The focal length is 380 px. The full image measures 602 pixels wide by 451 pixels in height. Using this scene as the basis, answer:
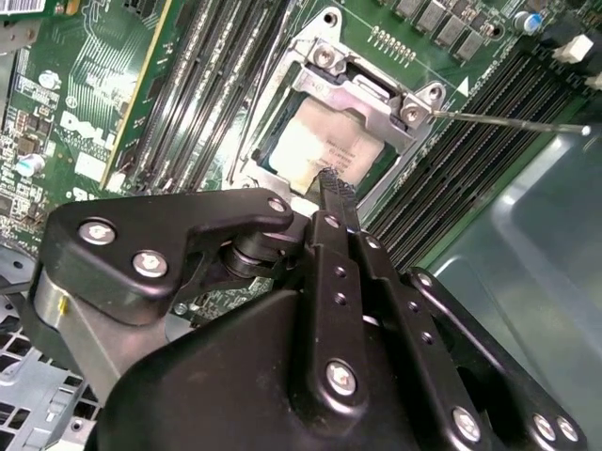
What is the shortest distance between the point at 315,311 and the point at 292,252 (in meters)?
0.040

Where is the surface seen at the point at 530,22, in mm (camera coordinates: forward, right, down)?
(144, 90, -79)

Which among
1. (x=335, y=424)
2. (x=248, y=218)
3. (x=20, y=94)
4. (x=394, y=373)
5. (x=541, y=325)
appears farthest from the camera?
(x=20, y=94)

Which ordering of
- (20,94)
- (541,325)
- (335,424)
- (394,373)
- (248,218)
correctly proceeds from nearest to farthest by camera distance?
(335,424)
(394,373)
(248,218)
(541,325)
(20,94)

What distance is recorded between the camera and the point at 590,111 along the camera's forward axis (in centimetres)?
16.6

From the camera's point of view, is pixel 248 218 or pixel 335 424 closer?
pixel 335 424

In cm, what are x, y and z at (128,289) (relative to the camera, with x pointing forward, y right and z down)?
(6.5, -3.0, 1.2)

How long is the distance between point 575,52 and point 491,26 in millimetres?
32

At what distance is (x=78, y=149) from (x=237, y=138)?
0.257ft

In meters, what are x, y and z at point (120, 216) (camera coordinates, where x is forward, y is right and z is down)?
(0.077, -0.037, -0.001)

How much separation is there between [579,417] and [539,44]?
0.135 meters

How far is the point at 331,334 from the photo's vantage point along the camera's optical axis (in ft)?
0.232

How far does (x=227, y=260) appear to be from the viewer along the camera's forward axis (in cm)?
10.9

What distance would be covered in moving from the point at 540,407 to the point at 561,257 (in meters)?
0.089

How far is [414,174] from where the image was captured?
0.599ft

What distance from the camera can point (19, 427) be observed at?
0.203m

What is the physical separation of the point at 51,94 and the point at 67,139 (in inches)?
0.83

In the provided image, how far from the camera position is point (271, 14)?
14.8 cm

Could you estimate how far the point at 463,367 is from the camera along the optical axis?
0.099 m

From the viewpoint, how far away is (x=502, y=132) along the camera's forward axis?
6.78 inches

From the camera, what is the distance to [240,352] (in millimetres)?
67

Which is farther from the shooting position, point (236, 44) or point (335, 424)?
point (236, 44)

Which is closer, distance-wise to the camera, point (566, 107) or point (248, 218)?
point (248, 218)
